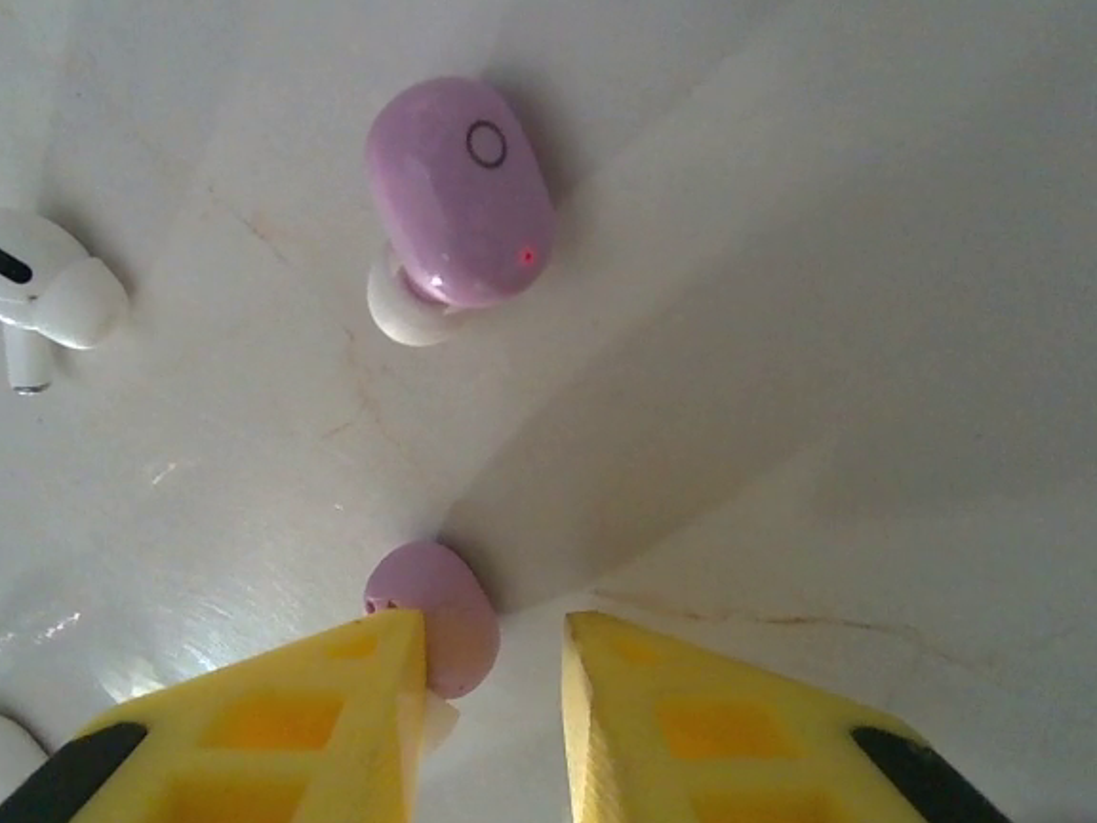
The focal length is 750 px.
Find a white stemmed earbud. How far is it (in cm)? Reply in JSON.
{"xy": [35, 286], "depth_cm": 9.9}
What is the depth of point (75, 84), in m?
0.10
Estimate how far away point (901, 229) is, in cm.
6.4
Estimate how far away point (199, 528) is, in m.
0.13
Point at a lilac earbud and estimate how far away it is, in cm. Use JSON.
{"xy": [440, 606], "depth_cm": 9.6}
